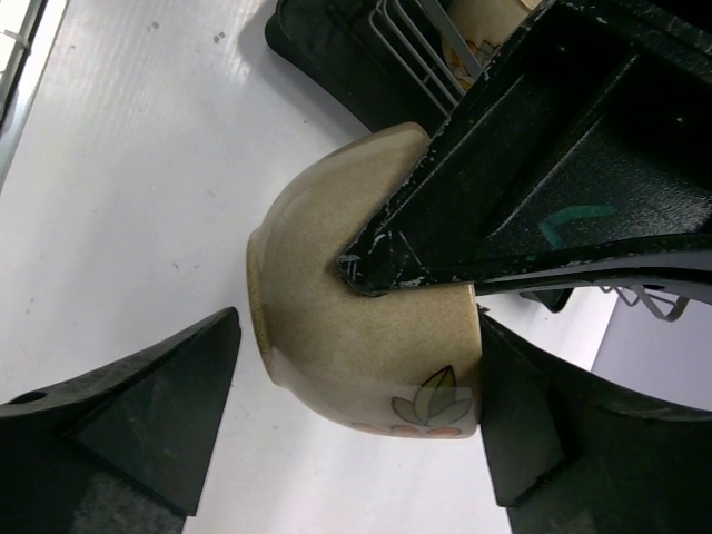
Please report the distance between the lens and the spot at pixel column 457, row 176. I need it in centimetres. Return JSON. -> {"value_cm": 10.8}
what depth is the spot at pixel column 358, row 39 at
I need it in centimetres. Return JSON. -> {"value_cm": 32.1}
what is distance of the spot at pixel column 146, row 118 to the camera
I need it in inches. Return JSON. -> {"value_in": 11.5}
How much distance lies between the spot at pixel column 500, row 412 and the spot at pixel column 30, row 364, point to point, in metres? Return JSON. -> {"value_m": 0.310}
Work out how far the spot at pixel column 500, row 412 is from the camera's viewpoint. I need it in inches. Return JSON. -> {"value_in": 4.2}
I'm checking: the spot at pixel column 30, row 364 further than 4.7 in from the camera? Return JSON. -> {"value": true}
